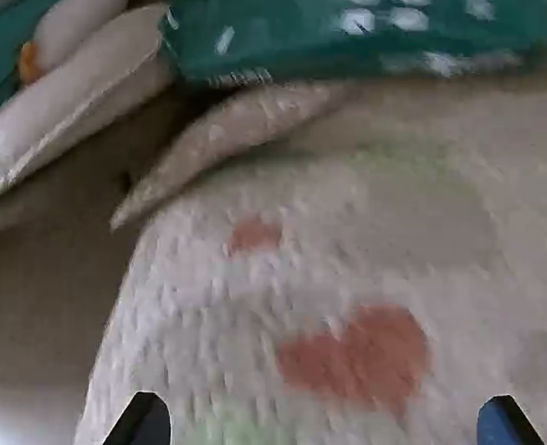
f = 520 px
the camera and the spot at (285,210) less than 29 in apart? True or false?
=> true
the camera and the spot at (329,237) less than 30 in apart? True or false?
=> true
the camera and the spot at (166,47) less than 40 in apart? True or false?
=> true
the camera and the spot at (5,31) less than 28 in apart? True or false?
=> true
the camera and the spot at (341,407) less than 6 in apart? True or false?
=> false
the camera and the spot at (55,38) less than 50 in apart? True or false?
=> true
What's the depth of the spot at (172,337) in this frame?
=> 14.1 in
Kindly provide the distance between the spot at (55,38) and the spot at (341,407).
=> 19.6 in
